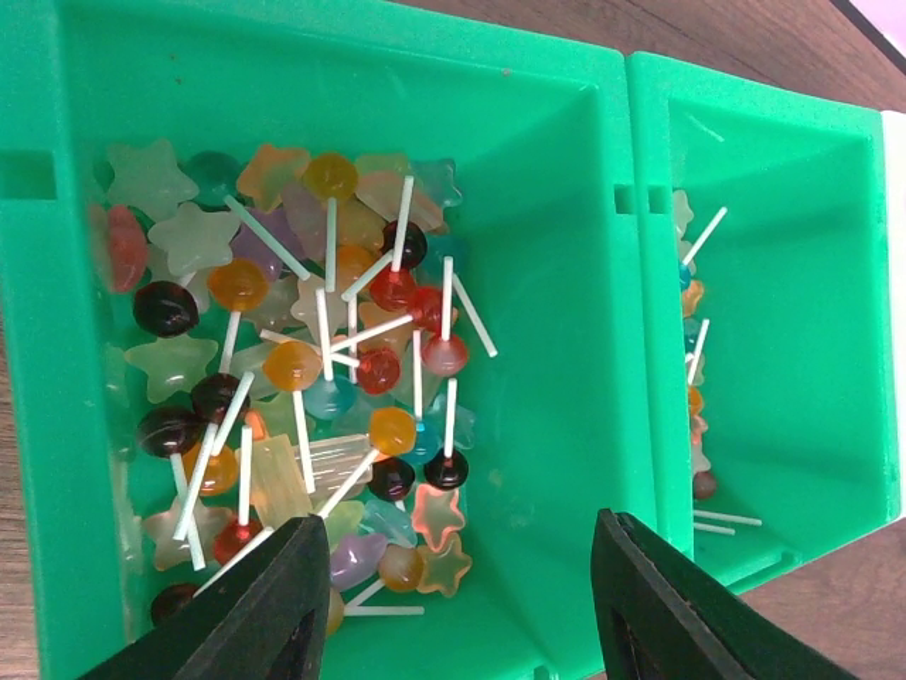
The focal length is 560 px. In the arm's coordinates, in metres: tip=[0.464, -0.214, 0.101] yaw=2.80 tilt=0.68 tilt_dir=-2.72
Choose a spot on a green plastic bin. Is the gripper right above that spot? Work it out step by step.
Green plastic bin: at (571, 140)
Spot straight below the gripper: (331, 470)
Gap right in the image ≈ 0.042 m
Gap up in the image ≈ 0.083 m
Image right, in the arm's axes = (cos(yaw), sin(yaw)) = (cos(2.80), sin(2.80)) = (-0.942, 0.335)
Image up, in the arm's axes = (-sin(yaw), cos(yaw)) = (-0.335, -0.942)
Move = gap right × image right + gap up × image up = 0.042 × (-0.942, 0.335) + 0.083 × (-0.335, -0.942) = (-0.067, -0.064) m
Target = tip + move = (0.464, -0.214) + (-0.067, -0.064) = (0.397, -0.278) m
Distance to move = √((-0.067)² + (-0.064)²) = 0.093 m
Lined up (within 0.02 m)? 0.093 ≥ 0.02, so no
